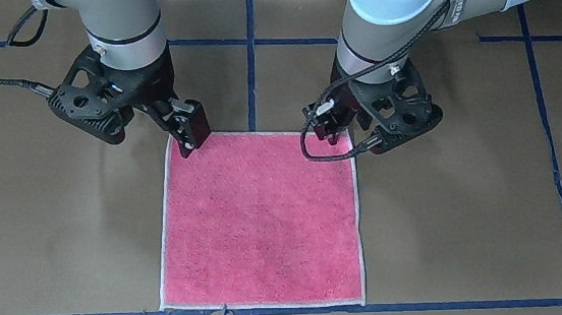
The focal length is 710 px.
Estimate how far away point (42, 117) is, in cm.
92.8
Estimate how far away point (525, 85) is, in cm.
98.3
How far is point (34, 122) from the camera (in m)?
0.925
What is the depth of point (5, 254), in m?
0.849
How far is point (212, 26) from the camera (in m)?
1.008
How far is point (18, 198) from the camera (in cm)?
88.0
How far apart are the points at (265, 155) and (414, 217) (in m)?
0.208
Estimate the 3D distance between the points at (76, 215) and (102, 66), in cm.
24.2
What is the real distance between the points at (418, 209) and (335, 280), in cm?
14.7
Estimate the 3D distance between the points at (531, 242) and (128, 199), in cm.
50.8
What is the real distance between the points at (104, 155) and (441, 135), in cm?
44.4
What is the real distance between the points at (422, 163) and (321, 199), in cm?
14.6
